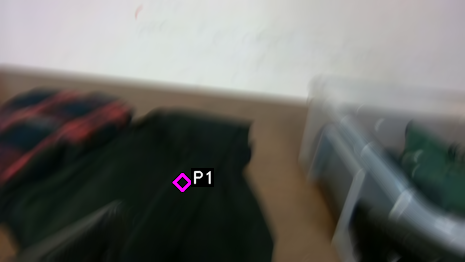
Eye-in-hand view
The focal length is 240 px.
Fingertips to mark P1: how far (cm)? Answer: It measures 16.9 centimeters.
